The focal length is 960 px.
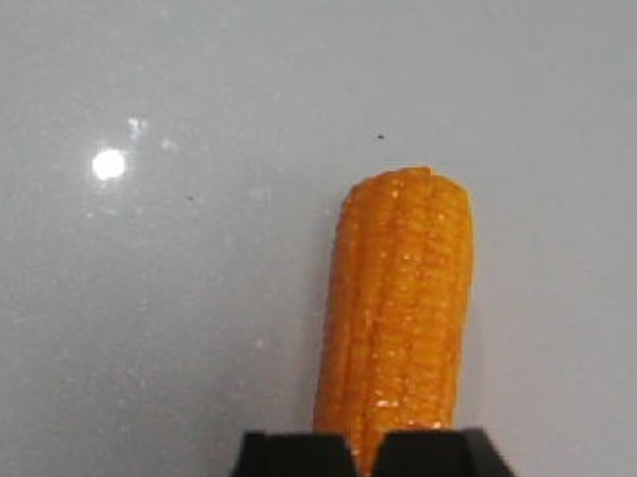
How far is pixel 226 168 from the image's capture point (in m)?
0.34

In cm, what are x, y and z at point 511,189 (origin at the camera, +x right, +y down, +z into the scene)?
(6.9, -1.7, 34.1)

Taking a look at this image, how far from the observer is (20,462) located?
0.932 feet

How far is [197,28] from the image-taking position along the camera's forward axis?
14.41 inches

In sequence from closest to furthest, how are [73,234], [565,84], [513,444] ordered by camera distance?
[513,444], [73,234], [565,84]

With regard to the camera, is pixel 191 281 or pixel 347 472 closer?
pixel 347 472

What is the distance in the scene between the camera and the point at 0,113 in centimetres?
34.2

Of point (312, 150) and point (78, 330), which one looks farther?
point (312, 150)

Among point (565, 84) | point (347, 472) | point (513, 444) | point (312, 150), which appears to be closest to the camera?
point (347, 472)

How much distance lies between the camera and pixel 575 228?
33.5cm

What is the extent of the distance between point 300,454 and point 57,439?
0.20m

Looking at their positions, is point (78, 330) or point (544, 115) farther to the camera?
point (544, 115)

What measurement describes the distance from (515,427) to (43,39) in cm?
21.8

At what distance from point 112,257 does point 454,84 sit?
14.3 cm

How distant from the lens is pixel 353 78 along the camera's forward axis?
360 mm

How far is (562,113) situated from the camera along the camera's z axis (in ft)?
1.18

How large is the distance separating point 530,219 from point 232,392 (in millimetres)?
121

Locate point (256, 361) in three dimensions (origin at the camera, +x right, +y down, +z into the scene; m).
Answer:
(-0.020, 0.039, 0.304)

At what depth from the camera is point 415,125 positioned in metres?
0.35

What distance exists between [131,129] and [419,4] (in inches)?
4.91

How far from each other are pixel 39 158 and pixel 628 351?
0.686 feet

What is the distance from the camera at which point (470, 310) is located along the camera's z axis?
1.040 ft

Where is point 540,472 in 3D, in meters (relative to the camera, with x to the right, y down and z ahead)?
(0.068, 0.072, 0.292)
